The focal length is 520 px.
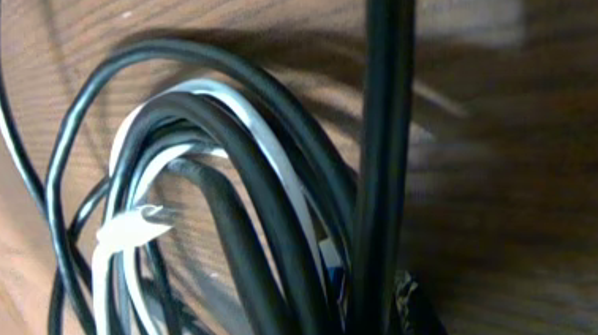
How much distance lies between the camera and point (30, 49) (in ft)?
0.64

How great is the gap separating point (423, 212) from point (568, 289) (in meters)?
0.02

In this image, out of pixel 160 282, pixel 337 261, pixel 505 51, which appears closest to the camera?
pixel 505 51

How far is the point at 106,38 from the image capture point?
0.14 meters

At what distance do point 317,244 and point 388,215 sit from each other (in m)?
0.02

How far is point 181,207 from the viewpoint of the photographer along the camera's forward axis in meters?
0.15

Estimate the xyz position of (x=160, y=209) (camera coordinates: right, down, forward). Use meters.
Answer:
(-0.040, 0.012, 0.155)

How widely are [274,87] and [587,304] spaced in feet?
0.19

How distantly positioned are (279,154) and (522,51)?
44mm

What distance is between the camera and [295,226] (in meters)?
0.08

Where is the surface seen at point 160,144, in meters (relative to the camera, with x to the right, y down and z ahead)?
(-0.032, -0.005, 0.122)

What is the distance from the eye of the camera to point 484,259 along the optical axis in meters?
0.08

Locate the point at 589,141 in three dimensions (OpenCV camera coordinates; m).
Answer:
(0.034, -0.003, 0.057)

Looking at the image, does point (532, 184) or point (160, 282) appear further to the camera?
point (160, 282)

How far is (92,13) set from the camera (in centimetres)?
14.1

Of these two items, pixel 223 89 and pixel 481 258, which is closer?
pixel 481 258

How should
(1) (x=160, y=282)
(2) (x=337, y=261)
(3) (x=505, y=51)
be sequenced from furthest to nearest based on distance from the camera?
(1) (x=160, y=282) > (2) (x=337, y=261) > (3) (x=505, y=51)

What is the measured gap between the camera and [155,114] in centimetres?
11.1

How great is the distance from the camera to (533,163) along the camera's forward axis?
0.208ft

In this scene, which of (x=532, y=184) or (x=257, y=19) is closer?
(x=532, y=184)

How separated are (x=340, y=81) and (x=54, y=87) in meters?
0.15

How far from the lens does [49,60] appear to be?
185mm
